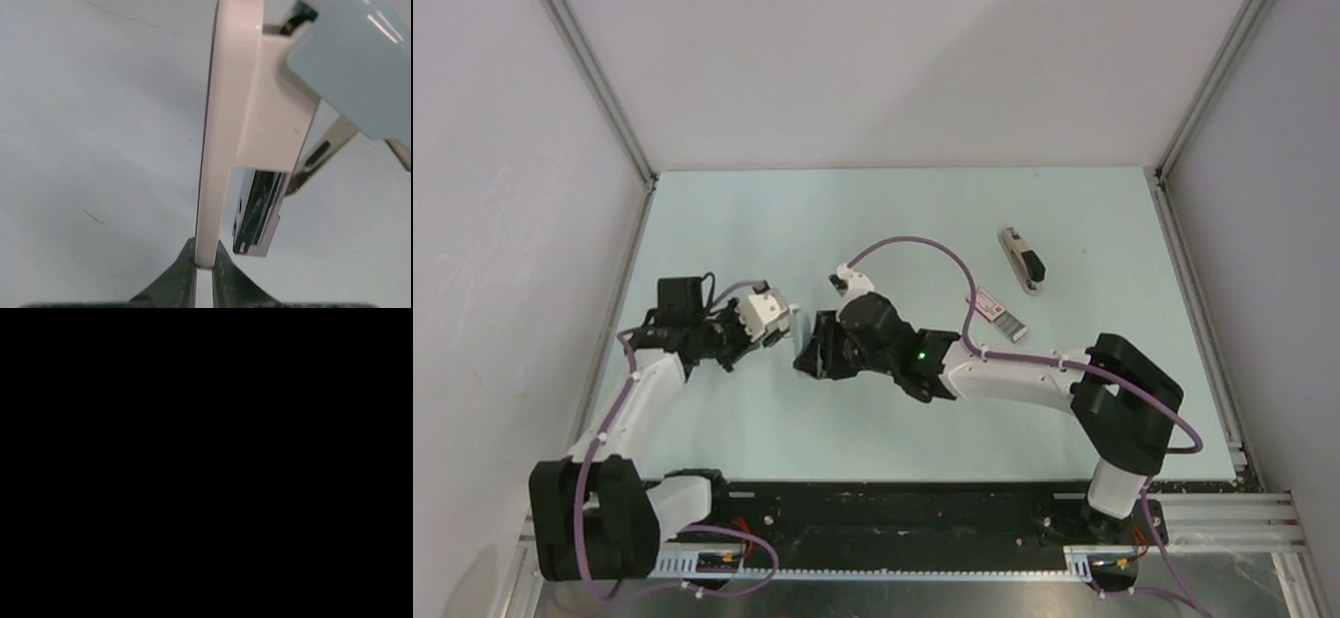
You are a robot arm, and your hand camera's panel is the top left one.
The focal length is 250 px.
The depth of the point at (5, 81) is 26.0cm.
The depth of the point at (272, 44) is 4.9cm.
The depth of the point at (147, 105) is 24.0cm.
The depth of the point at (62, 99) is 25.2cm.
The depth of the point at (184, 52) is 23.2cm.
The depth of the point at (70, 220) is 25.9cm.
